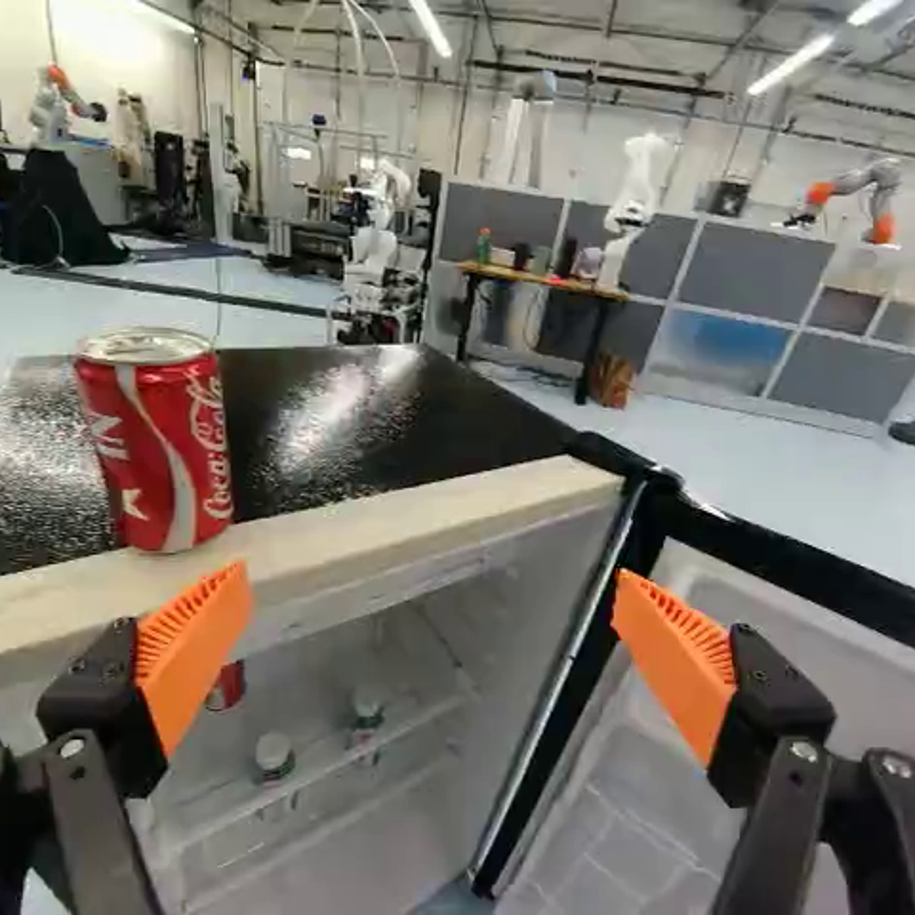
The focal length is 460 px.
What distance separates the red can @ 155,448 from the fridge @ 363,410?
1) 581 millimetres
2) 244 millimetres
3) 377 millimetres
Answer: 2
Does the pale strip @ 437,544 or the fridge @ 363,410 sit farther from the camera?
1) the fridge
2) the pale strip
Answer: 1
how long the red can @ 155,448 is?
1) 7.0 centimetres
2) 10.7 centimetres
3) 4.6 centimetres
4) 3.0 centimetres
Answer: 2
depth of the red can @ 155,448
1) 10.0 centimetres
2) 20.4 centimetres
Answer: 2
